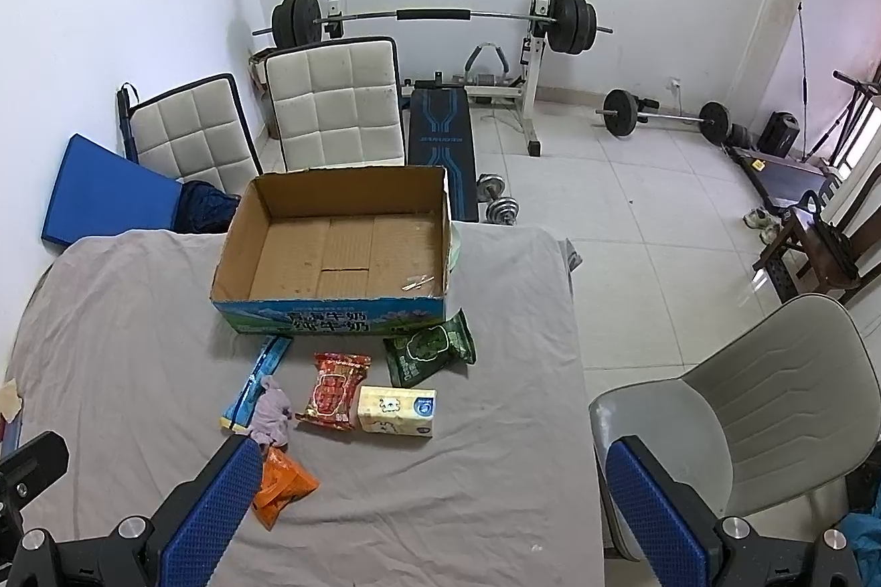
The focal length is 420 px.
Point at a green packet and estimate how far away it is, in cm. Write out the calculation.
Position in the image: (416, 356)
Endpoints: (388, 367), (470, 335)
Apparent size = sqrt((470 - 388)^2 + (367 - 335)^2) = 88 px
Real size: about 12.8 cm
Distance = focal length * real size / apparent size = 420 * 12.8 / 88 = 61.1 cm
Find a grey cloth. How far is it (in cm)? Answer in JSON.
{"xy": [456, 543], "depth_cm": 47.3}
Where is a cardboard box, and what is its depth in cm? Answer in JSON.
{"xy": [330, 250], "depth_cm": 69.7}
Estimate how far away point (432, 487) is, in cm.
51.2
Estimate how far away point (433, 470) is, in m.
0.523
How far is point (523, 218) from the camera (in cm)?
172.8
